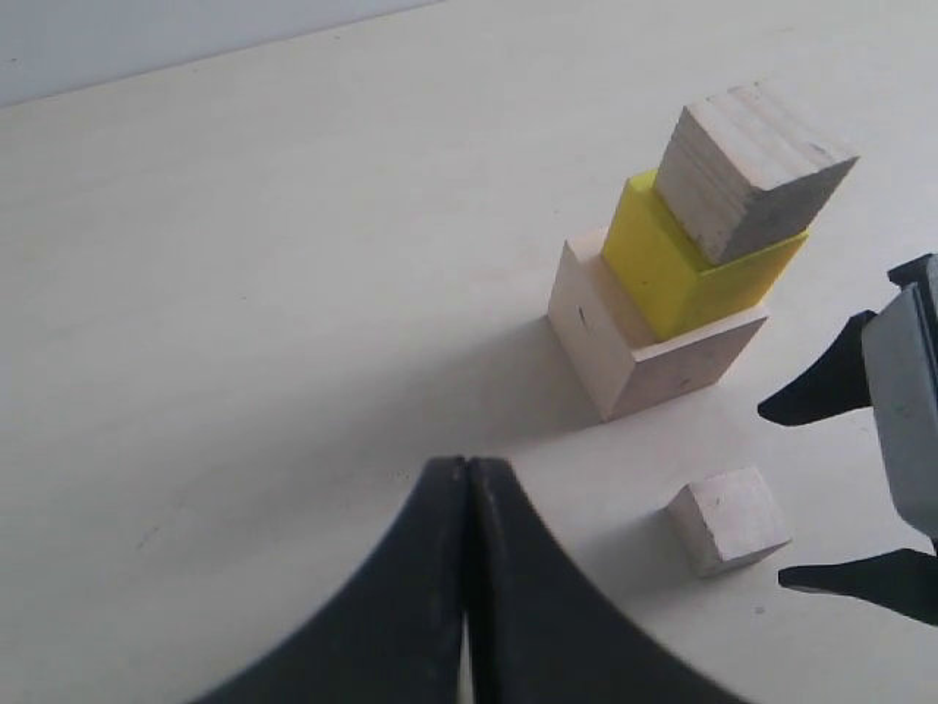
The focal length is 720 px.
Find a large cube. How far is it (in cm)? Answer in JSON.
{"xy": [630, 373], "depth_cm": 36.5}
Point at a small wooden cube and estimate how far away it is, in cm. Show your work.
Pixel: (727, 517)
Edges: (683, 540), (773, 500)
Size in the image = sqrt((773 - 683)^2 + (540 - 500)^2) = 98 px
Physical size ≈ 5.1 cm
Distance = focal length * physical size / size in the image = 720 * 5.1 / 98 = 37.5 cm
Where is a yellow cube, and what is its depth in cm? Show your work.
Pixel: (679, 289)
Edges: (607, 235), (763, 296)
Size in the image = sqrt((763 - 607)^2 + (296 - 235)^2) = 168 px
Physical size ≈ 8.2 cm
Distance = focal length * physical size / size in the image = 720 * 8.2 / 168 = 35.1 cm
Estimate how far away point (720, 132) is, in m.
0.28
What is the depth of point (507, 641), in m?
0.07
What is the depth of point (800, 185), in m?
0.28
